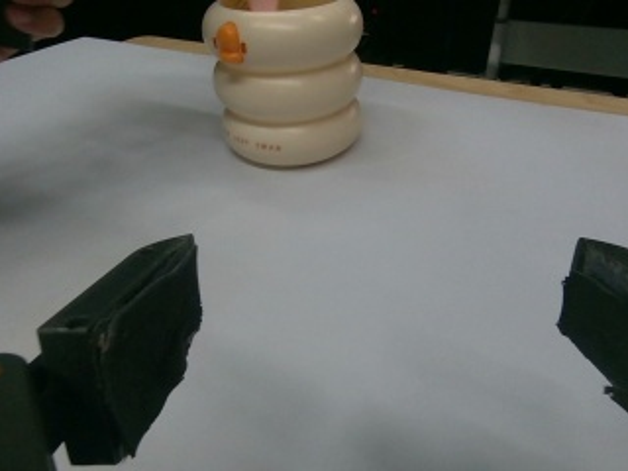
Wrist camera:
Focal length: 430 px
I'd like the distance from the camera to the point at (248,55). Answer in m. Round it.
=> 0.25 m
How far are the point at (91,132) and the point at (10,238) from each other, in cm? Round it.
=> 14 cm
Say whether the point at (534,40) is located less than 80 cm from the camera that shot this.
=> No
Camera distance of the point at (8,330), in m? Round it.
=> 0.20 m
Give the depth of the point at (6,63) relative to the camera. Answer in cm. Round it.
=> 53 cm
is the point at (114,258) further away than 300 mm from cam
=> No
